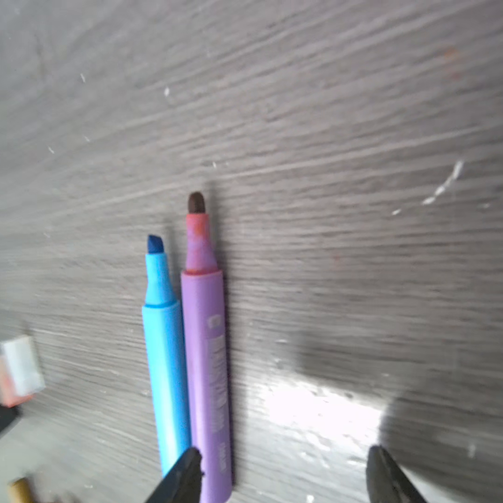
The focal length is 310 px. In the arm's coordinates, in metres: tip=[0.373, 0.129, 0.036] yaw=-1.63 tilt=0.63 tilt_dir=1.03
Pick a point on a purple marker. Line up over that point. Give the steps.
Purple marker: pixel (208, 379)
Where the gripper would land: (315, 425)
Error right in the picture: about -0.039 m
Error up in the picture: about 0.012 m
Picture right, in the arm's axes = (cos(yaw), sin(yaw)) = (cos(-1.63), sin(-1.63)) = (-0.059, -0.998)
Picture up, in the arm's axes = (-sin(yaw), cos(yaw)) = (0.998, -0.059)
Move = error right * picture right + error up * picture up = -0.039 * (-0.059, -0.998) + 0.012 * (0.998, -0.059) = (0.014, 0.038) m
Goal = tip + move = (0.373, 0.129) + (0.014, 0.038) = (0.387, 0.167) m
Distance to move = sqrt(0.014^2 + 0.038^2) = 0.040 m
Lined up before the move (within 0.02 m)? 0.040 >= 0.02, so no
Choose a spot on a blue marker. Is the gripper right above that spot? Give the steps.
Blue marker: pixel (166, 359)
Where the gripper would land: (315, 425)
Error right in the picture: about -0.056 m
Error up in the picture: about 0.017 m
Picture right, in the arm's axes = (cos(yaw), sin(yaw)) = (cos(-1.63), sin(-1.63)) = (-0.059, -0.998)
Picture up, in the arm's axes = (-sin(yaw), cos(yaw)) = (0.998, -0.059)
Move = error right * picture right + error up * picture up = -0.056 * (-0.059, -0.998) + 0.017 * (0.998, -0.059) = (0.020, 0.055) m
Goal = tip + move = (0.373, 0.129) + (0.020, 0.055) = (0.393, 0.184) m
Distance to move = sqrt(0.020^2 + 0.055^2) = 0.059 m
Lined up (within 0.02 m)? 0.059 >= 0.02, so no
